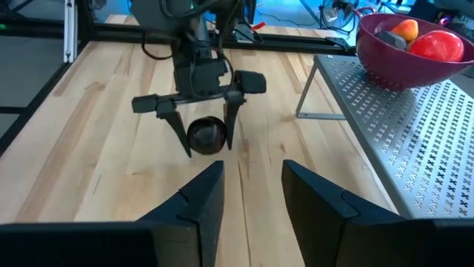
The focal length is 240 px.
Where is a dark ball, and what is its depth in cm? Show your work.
Pixel: (206, 130)
Edge pixels: (187, 135), (226, 135)
Size in the image = 226 - 187 = 39 px
Real size ~ 5.4 cm
Distance = focal length * real size / size in the image = 240 * 5.4 / 39 = 33.2 cm
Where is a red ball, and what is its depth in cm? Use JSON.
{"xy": [438, 45], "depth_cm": 28.8}
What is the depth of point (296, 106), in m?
0.535
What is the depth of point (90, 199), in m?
0.334
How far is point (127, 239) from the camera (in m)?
0.035
